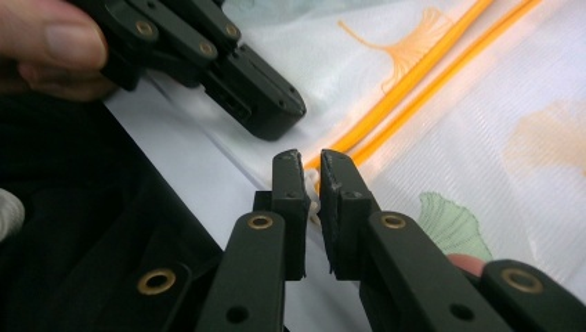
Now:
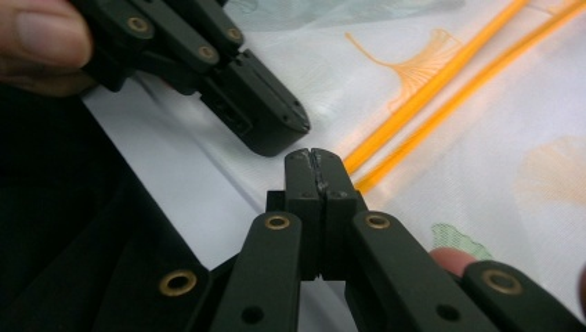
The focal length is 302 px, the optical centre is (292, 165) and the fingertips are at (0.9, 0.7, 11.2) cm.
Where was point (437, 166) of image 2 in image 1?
[426, 139]
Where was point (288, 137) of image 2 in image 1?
[285, 121]
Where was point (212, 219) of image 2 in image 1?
[223, 202]
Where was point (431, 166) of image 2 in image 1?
[421, 140]
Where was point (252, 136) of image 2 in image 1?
[252, 122]
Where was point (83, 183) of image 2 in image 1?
[111, 181]
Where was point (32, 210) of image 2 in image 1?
[69, 208]
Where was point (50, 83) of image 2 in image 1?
[76, 89]
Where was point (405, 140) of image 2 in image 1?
[396, 117]
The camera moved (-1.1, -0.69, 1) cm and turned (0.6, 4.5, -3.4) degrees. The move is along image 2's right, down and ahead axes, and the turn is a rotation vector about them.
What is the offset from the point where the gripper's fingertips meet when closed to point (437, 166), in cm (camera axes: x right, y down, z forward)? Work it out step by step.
Match in image 1: (426, 139)
Lens distortion: small
Corrected for the turn = (426, 139) rotated by (-0.6, -4.5, 3.4) degrees = (400, 150)
Shift in x = 400 − 437 = -37 px
Pixels from centre = 400 − 292 = 108 px
Depth = (focal length × move right − pixels from centre × move ahead) ÷ shift = (302 × (-1.1) − 108 × 1) ÷ (-37) = (-332.2 − 108) ÷ (-37) = -440.2 ÷ (-37) = 11.9 cm
Right of the camera = (x − centre x) × depth ÷ focal length = (437 − 292) × 11.9 ÷ 302 = 5.7 cm
Down from the camera = (y − centre y) × depth ÷ focal length = (166 − 165) × 11.9 ÷ 302 = 0.0 cm
Offset = (right, down, depth) − fingertips = (5.7, 0.0, 11.9) − (0.9, 0.7, 11.2) = (4.8, -0.7, 0.7) cm
Would closing now pinch that exact spot? maybe
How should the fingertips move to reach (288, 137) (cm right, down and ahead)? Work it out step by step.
Match in image 1: (285, 121)
Lens distortion: small
Corrected for the turn = (285, 121) rotated by (-0.6, -4.5, 3.4) degrees = (264, 123)
Shift in x = 264 − 288 = -24 px
Pixels from centre = 264 − 292 = -28 px
Depth = (focal length × move right − pixels from centre × move ahead) ÷ shift = (302 × (-1.1) − (-28) × 1) ÷ (-24) = (-332.2 − (-28)) ÷ (-24) = -304.2 ÷ (-24) = 12.7 cm
Right of the camera = (x − centre x) × depth ÷ focal length = (288 − 292) × 12.7 ÷ 302 = -0.2 cm
Down from the camera = (y − centre y) × depth ÷ focal length = (137 − 165) × 12.7 ÷ 302 = -1.2 cm
Offset = (right, down, depth) − fingertips = (-0.2, -1.2, 12.7) − (0.9, 0.7, 11.2) = (-1.1, -1.9, 1.5) cm
Would closing now pinch that exact spot? no
